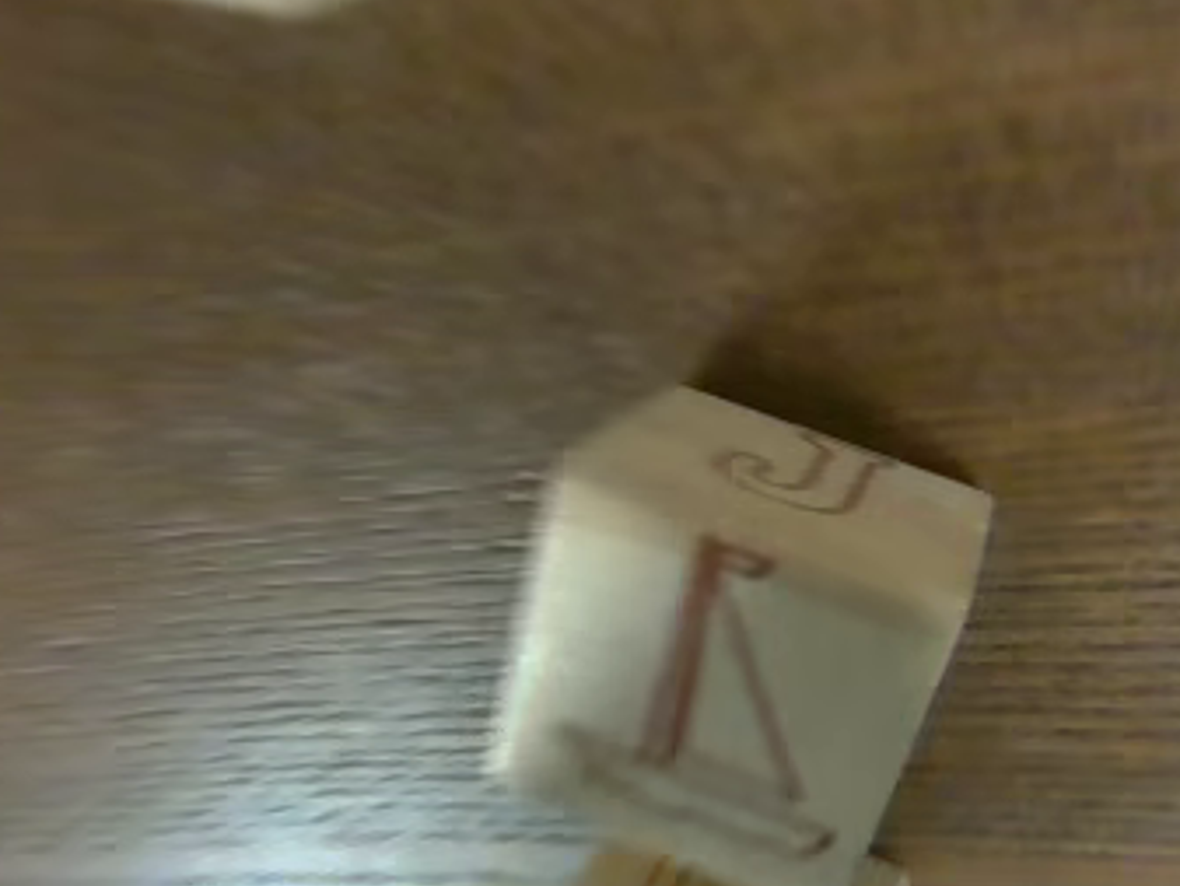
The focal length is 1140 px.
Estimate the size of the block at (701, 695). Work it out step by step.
Physical size ≈ 3.7 cm
Endpoints: (643, 848), (804, 430)
Size in the image = √((804 − 643)² + (848 − 430)²) = 448 px
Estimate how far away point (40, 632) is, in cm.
14.5
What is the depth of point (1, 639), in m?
0.15
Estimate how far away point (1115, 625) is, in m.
0.10
